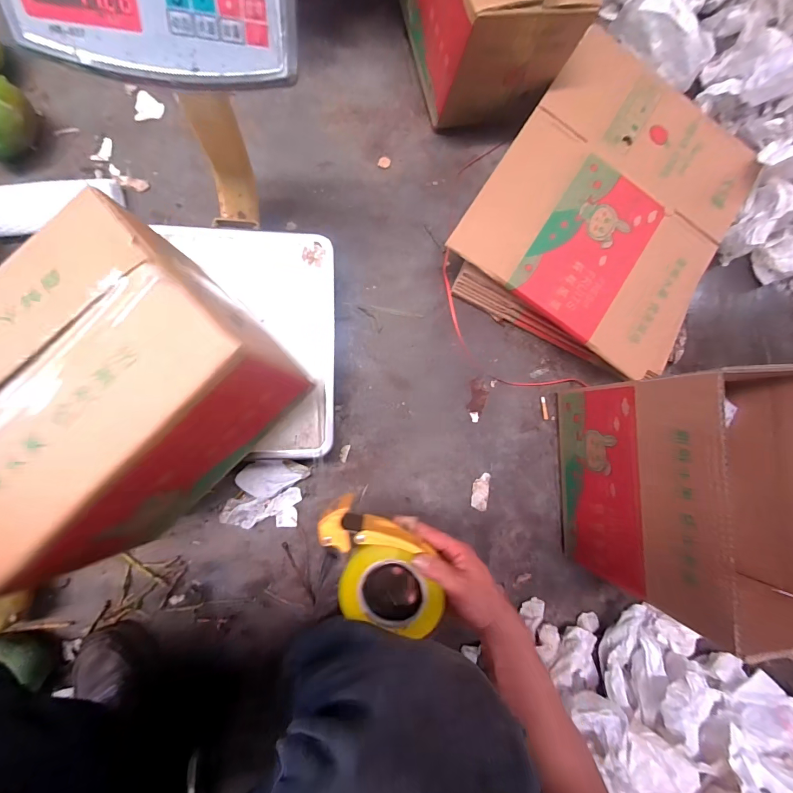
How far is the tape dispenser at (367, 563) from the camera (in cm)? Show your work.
Endpoints: (348, 494), (349, 620)
Actual size ≈ 15.4 cm
Apparent size = √((349 − 348)² + (620 − 494)²) = 126 px
Focal length ≈ 380 px
Depth = focal length × actual size / apparent size = 380 × 15.4 / 126 = 46.4 cm
